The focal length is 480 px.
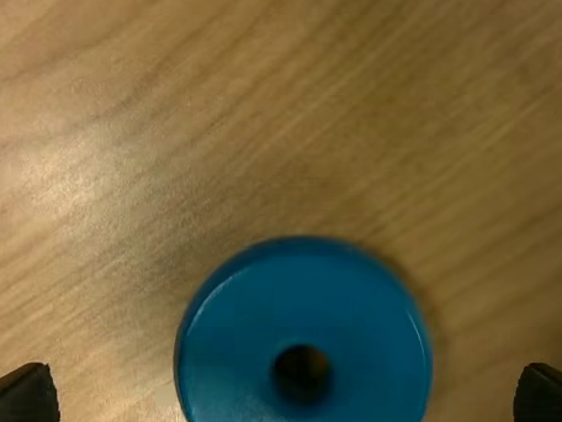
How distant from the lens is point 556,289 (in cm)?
13.4

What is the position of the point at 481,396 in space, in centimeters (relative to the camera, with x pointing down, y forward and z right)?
(5.3, 13.6, 5.7)

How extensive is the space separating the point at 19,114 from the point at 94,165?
26mm

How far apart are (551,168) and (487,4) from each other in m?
0.048

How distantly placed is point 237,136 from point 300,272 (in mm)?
43

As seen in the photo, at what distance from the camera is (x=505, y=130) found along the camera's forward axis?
0.133 metres

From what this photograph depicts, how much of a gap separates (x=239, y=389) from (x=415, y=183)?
0.237 feet

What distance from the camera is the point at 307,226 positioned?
0.445 ft

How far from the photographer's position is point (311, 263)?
0.385ft

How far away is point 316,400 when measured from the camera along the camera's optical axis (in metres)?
0.120

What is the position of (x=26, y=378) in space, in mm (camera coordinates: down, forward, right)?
(26, 73, -40)

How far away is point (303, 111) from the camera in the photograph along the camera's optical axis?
0.441 feet

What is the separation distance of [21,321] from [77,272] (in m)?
0.023

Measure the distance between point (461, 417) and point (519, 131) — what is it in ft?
0.271

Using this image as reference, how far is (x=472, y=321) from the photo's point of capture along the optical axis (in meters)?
0.135

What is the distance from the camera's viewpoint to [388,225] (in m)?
0.135

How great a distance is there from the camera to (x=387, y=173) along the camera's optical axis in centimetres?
13.4

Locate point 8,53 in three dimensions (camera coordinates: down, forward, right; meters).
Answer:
(-0.044, 0.136, -0.077)
